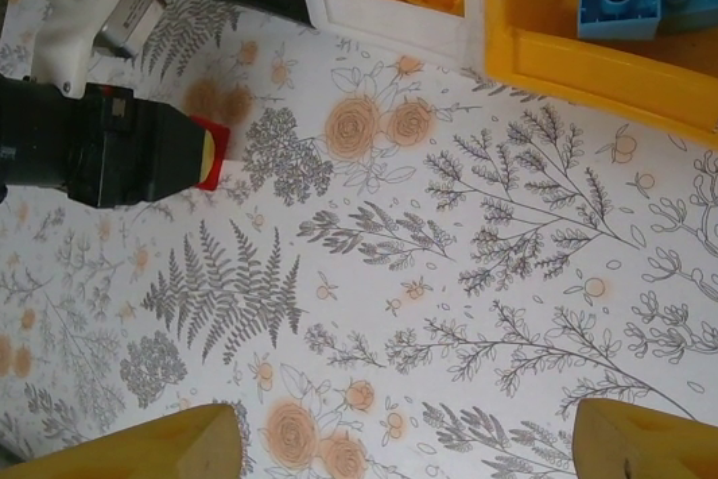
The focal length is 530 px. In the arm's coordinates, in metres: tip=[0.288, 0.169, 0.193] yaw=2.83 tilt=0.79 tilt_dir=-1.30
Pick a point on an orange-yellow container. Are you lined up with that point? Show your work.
Orange-yellow container: pixel (625, 84)
Spot straight below the gripper: (589, 361)
Error right in the picture ≈ 0.032 m
Error up in the picture ≈ 0.113 m
Picture right, in the arm's axes = (cos(yaw), sin(yaw)) = (cos(2.83), sin(2.83)) = (-0.952, 0.307)
Picture up, in the arm's axes = (-sin(yaw), cos(yaw)) = (-0.307, -0.952)
Move = error right * picture right + error up * picture up = 0.032 * (-0.952, 0.307) + 0.113 * (-0.307, -0.952) = (-0.065, -0.098) m
Goal = tip + move = (0.288, 0.169) + (-0.065, -0.098) = (0.223, 0.071) m
Distance to move = sqrt((-0.065)^2 + (-0.098)^2) = 0.118 m
Lined up (within 0.02 m)? 0.118 >= 0.02, so no
